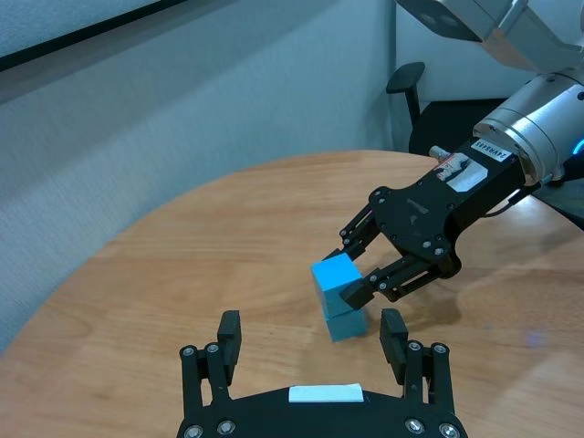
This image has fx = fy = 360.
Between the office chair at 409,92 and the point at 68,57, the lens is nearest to the point at 68,57.
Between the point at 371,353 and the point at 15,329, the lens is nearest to the point at 371,353.
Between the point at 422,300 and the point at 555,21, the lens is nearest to the point at 422,300.
